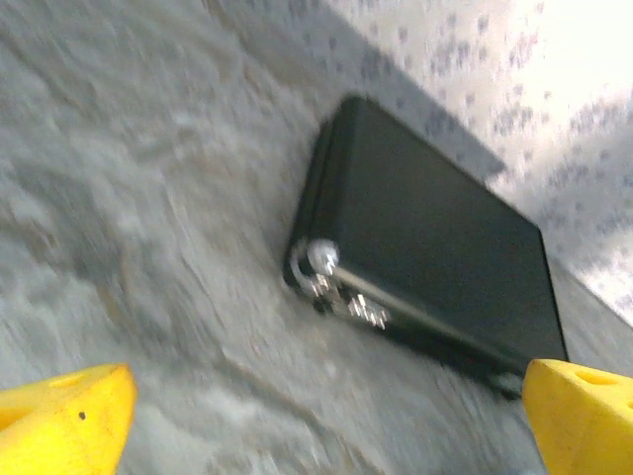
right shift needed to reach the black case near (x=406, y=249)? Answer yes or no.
Yes
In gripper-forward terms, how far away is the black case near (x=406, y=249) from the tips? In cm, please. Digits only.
20.0
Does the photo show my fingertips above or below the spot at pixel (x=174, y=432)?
Above
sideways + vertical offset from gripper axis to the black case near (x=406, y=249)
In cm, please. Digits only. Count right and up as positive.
6.2, -6.6
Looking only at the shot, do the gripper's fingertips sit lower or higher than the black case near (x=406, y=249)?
Lower
